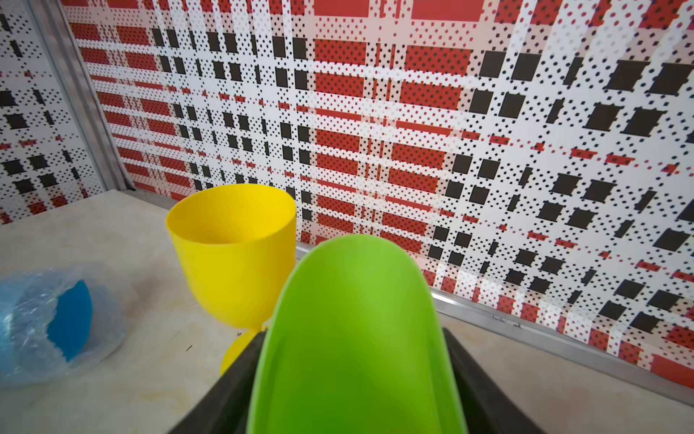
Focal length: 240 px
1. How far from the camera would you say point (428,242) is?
Around 373 millimeters
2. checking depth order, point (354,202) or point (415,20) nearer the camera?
Point (415,20)
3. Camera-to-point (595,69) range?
Around 225 millimeters
